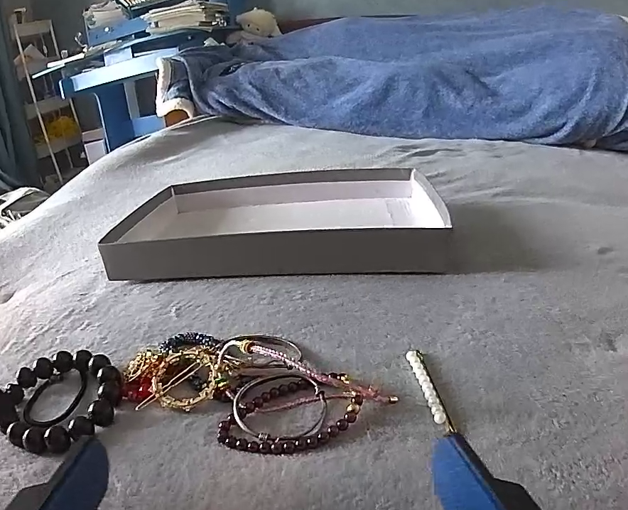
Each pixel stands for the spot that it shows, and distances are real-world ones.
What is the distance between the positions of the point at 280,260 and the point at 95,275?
0.188m

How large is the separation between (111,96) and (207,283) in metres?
1.953

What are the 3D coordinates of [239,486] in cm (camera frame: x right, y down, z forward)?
(-3.1, 9.8, 16.6)

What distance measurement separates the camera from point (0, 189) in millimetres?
1684

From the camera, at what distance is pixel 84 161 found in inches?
84.90

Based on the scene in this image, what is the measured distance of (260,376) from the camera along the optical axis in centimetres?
23.0

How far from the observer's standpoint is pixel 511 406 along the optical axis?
0.656 ft

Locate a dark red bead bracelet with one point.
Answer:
[283, 442]

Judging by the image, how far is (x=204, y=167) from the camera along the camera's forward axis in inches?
28.87

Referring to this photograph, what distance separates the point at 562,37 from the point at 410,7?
0.908m

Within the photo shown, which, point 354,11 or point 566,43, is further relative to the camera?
point 354,11

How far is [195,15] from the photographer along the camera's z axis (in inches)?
50.55

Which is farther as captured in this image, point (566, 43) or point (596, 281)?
point (566, 43)

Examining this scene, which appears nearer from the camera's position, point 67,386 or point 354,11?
point 67,386

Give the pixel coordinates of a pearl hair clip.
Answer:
(427, 385)

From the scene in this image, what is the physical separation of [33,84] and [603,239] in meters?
2.438

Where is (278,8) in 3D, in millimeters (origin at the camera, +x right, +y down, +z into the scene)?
(-123, -1108, 1727)

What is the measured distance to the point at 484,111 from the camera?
0.940 meters

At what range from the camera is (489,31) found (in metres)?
1.064

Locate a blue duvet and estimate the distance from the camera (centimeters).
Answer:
(443, 72), 99.2 centimeters
